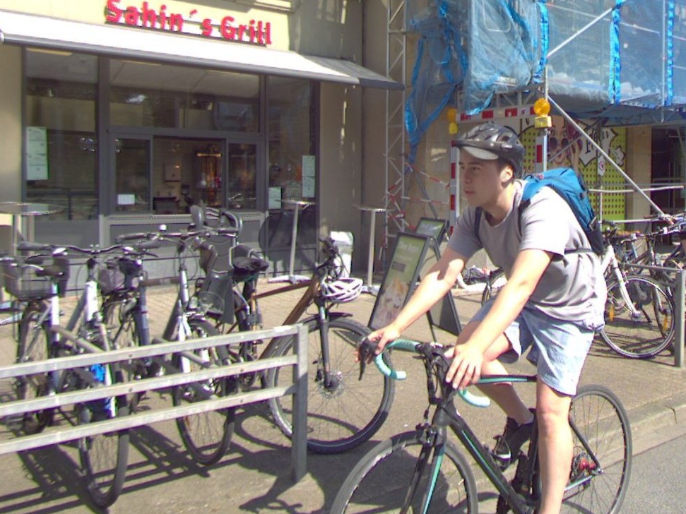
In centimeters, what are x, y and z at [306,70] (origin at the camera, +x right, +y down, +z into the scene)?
(-44, -221, 859)

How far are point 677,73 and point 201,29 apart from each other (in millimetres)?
6872

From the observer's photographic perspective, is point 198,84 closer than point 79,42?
No

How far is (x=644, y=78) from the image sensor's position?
9380 mm

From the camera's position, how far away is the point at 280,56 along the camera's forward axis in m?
9.45

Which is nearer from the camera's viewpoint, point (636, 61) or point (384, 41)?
point (636, 61)

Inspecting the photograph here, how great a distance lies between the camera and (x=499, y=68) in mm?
7709

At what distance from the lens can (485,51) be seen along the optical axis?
7.63m

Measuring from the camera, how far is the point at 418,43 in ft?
31.3

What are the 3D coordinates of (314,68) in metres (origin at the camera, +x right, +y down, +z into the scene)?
(-0.37, -2.39, 9.10)

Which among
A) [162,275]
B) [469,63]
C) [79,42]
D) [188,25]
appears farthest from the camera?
[188,25]

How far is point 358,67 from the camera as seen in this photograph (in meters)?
9.95

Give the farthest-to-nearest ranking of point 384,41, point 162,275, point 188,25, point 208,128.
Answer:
point 208,128
point 384,41
point 188,25
point 162,275

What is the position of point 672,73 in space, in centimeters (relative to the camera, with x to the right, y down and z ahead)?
(492, -262, 981)

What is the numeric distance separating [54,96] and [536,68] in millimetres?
6806

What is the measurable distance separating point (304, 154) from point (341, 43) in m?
1.76

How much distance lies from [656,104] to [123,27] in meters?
7.31

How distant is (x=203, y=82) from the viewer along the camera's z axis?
12.5 m

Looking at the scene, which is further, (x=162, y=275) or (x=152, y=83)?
(x=152, y=83)

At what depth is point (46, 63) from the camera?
1070 cm

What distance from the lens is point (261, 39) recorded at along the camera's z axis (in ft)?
32.1

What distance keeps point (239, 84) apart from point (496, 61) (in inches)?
246

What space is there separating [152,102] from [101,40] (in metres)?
4.85
